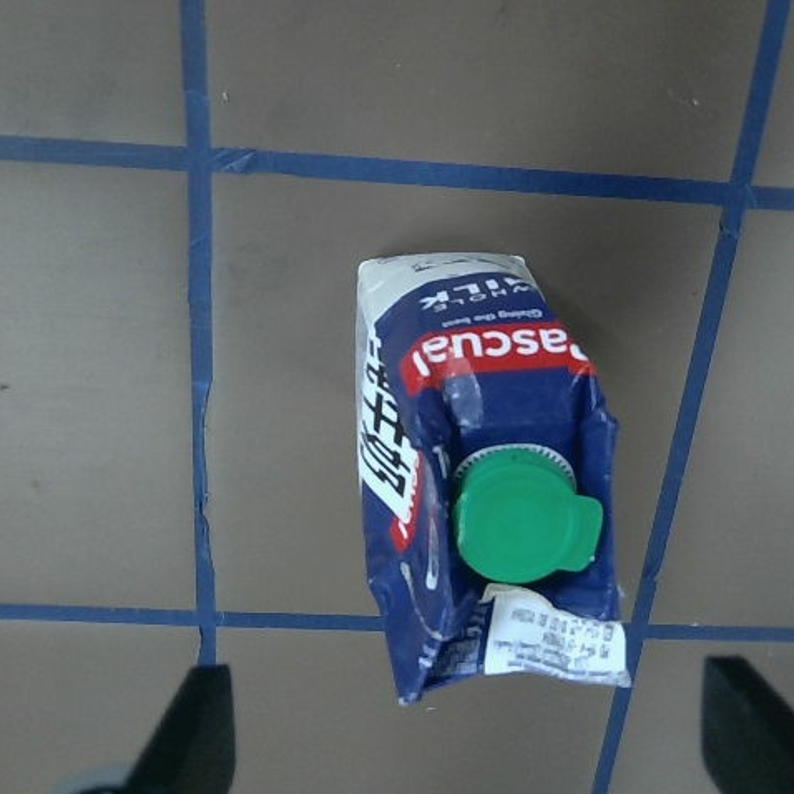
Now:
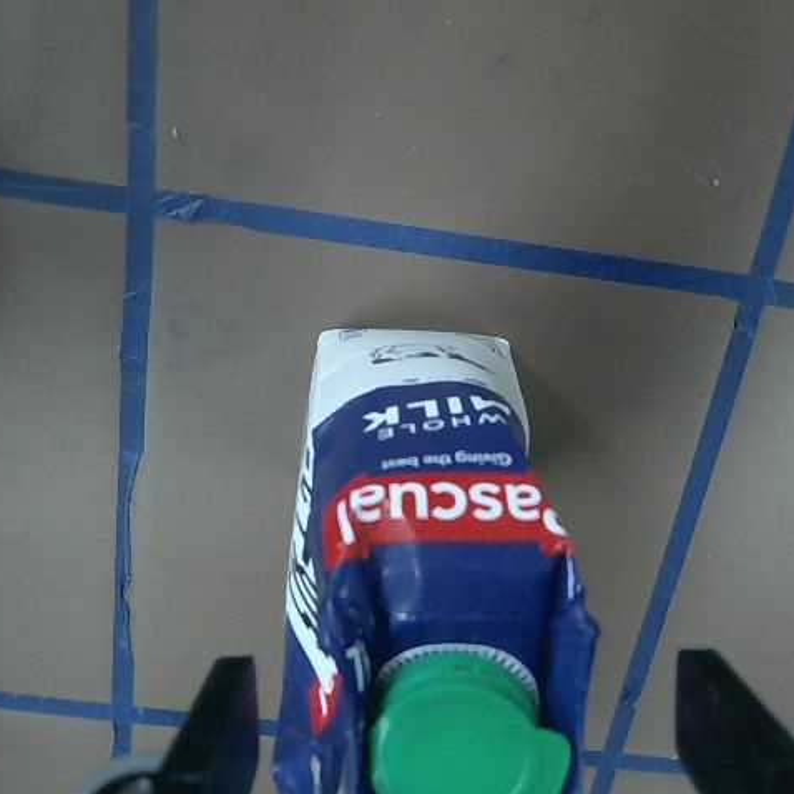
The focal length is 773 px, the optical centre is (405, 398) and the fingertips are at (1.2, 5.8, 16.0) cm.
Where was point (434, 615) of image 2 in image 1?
[494, 423]
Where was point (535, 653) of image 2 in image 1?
[571, 447]
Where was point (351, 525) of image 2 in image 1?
[425, 364]
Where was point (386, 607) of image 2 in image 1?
[456, 421]
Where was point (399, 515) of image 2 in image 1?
[461, 355]
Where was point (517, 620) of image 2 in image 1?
[556, 423]
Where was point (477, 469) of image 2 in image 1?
[516, 321]
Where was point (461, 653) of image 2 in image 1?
[516, 449]
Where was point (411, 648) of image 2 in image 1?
[477, 450]
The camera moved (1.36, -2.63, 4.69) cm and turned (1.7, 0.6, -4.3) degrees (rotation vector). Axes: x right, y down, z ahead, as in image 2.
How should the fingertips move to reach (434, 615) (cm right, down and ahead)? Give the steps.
Same point in image 1: (494, 423)
Lens distortion: small
With the camera's turn undone = (494, 423) rotated by (-1.7, -0.6, 4.3) degrees = (483, 452)
Disparity in y = 452 - 615 = -163 px
Pixels from centre = 452 - 398 = 54 px
Depth = (focal length · move down - pixels from centre · move ahead) / disparity = (773 · (-2.63) - 54 · 4.69) / (-163) = (-2032.99 - 253.26) / (-163) = -2286.25 / (-163) = 14.0 cm
Right of the camera = (x - centre x) · depth / focal length = (434 - 405) · 14.0 / 773 = 0.5 cm
Down from the camera = (y - centre y) · depth / focal length = (615 - 398) · 14.0 / 773 = 3.9 cm
Offset = (right, down, depth) - fingertips = (0.5, 3.9, 14.0) - (1.2, 5.8, 16.0) = (-0.7, -1.9, -2.0) cm
Is that point where the fingertips would close? no
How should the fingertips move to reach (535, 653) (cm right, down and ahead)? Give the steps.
Same point in image 1: (571, 447)
Lens distortion: small
With the camera's turn undone = (571, 447) rotated by (-1.7, -0.6, 4.3) degrees = (558, 482)
Disparity in y = 482 - 653 = -171 px
Pixels from centre = 482 - 398 = 84 px
Depth = (focal length · move down - pixels from centre · move ahead) / disparity = (773 · (-2.63) - 84 · 4.69) / (-171) = (-2032.99 - 393.96) / (-171) = -2426.95 / (-171) = 14.2 cm
Right of the camera = (x - centre x) · depth / focal length = (535 - 405) · 14.2 / 773 = 2.4 cm
Down from the camera = (y - centre y) · depth / focal length = (653 - 398) · 14.2 / 773 = 4.7 cm
Offset = (right, down, depth) - fingertips = (2.4, 4.7, 14.2) - (1.2, 5.8, 16.0) = (1.2, -1.1, -1.8) cm
Is that point where the fingertips would close? maybe
